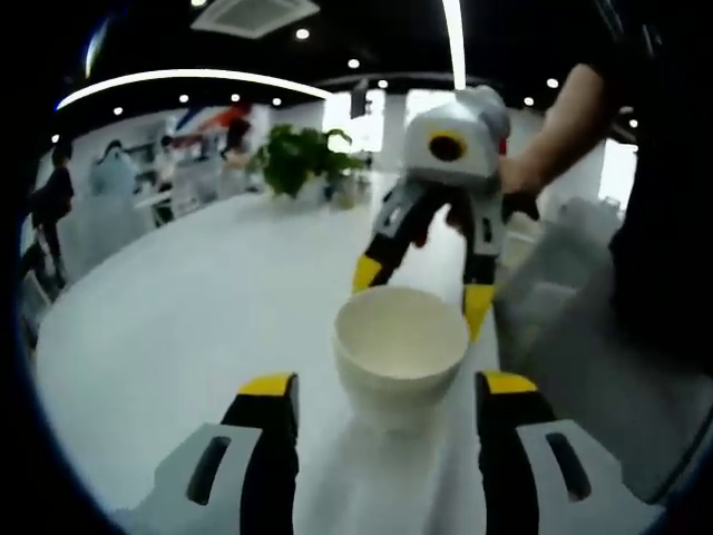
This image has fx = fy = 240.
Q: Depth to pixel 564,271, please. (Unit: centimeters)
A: 22.6 cm
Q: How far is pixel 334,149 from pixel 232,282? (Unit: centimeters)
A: 54.0 cm
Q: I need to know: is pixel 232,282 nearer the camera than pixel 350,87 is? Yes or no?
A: yes
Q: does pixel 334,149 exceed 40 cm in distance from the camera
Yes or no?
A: yes
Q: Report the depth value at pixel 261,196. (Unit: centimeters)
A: 100.3 cm
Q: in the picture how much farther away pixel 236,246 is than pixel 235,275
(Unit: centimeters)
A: 10.8 cm
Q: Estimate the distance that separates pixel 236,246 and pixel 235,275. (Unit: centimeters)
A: 14.8 cm
